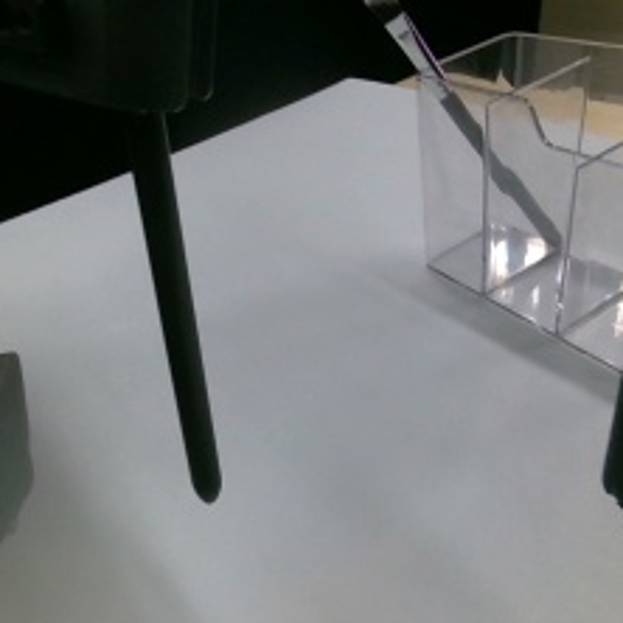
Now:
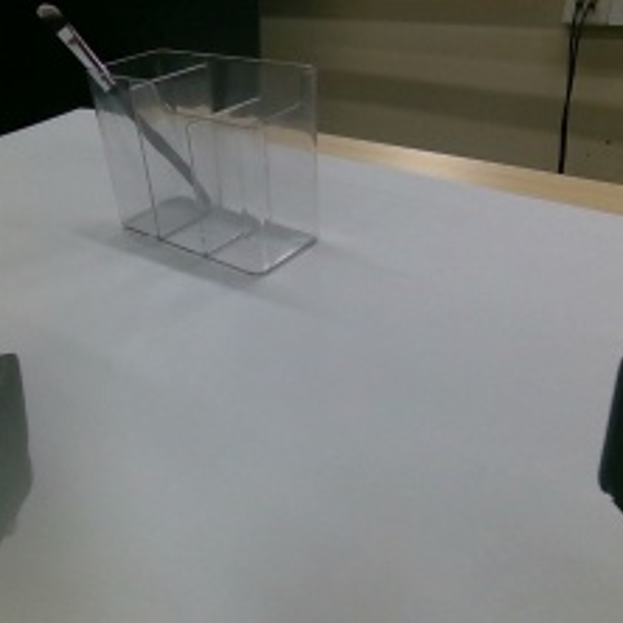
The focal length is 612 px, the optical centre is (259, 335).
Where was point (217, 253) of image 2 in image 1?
[573, 332]
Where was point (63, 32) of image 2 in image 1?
[394, 23]
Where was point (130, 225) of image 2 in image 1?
[436, 266]
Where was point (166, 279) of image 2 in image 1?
[499, 366]
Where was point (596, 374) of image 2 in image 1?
out of view
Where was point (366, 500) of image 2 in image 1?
out of view
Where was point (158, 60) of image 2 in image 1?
[509, 49]
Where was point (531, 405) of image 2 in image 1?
out of view
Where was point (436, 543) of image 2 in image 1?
out of view
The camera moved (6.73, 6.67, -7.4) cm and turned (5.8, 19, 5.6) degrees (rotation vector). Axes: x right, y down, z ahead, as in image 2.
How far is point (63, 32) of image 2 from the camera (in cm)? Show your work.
Same point in image 1: (394, 23)
Lens distortion: small
Without the rotation = (394, 23) rotated by (-5.8, -19, -5.6) degrees = (161, 99)
Parallax in x = 161 - 63 = 98 px
Pixels from centre = 161 - 259 = -98 px
Depth = (focal length * move right - pixels from centre * move ahead) / parallax = (612 * 6.73 - (-98) * (-7.4)) / 98 = (4118.76 - 725.2) / 98 = 3393.56 / 98 = 34.6 cm
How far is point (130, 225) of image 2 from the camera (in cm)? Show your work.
Same point in image 1: (436, 266)
Lens distortion: small
Without the rotation = (436, 266) rotated by (-5.8, -19, -5.6) degrees = (224, 324)
Parallax in y = 324 - 225 = 99 px
Pixels from centre = 324 - 335 = -11 px
Depth = (focal length * move down - pixels from centre * move ahead) / parallax = (612 * 6.67 - (-11) * (-7.4)) / 99 = (4082.04 - 81.4) / 99 = 4000.64 / 99 = 40.4 cm
